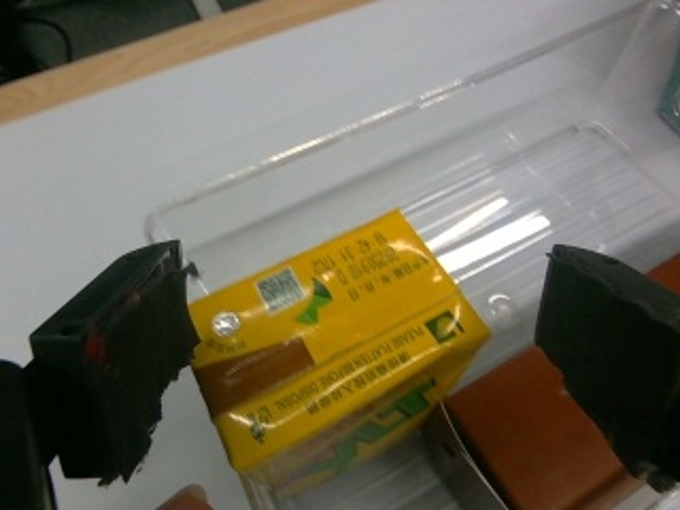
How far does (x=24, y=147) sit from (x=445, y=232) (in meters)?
0.274

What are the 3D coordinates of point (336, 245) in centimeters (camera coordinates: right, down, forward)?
(-0.1, -0.2, 11.4)

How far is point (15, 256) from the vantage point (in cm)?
25.0

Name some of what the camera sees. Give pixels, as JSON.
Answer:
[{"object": "clear bin", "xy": [553, 160]}]

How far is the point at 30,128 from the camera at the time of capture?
301mm

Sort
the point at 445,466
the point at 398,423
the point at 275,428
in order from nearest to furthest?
the point at 275,428 → the point at 398,423 → the point at 445,466

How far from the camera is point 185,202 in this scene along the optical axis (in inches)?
6.83

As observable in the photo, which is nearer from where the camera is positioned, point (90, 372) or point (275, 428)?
point (90, 372)

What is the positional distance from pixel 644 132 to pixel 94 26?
162.6 cm

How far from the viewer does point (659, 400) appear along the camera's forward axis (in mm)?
69

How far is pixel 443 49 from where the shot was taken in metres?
0.332

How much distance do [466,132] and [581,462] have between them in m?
0.205

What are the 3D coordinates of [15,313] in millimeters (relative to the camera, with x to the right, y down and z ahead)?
(-169, 31, 231)

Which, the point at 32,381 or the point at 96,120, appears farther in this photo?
the point at 96,120

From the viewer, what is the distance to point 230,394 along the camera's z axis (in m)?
0.097

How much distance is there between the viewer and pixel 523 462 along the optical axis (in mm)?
137

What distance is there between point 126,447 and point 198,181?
227mm

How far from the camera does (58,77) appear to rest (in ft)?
1.179
